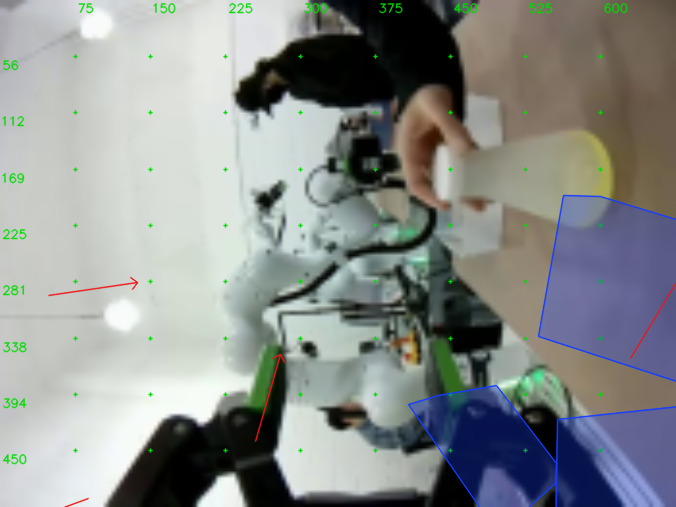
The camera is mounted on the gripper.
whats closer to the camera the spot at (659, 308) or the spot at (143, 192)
The spot at (659, 308)
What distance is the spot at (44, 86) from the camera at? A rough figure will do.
3.7 m
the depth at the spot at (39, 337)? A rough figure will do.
4.0 m
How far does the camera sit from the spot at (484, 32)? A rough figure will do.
0.6 m
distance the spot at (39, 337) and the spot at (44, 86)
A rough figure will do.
3.4 m
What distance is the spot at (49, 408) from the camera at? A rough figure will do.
3.5 m
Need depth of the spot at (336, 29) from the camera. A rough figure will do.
3.8 m
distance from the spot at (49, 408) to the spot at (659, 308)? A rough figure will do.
5.3 m
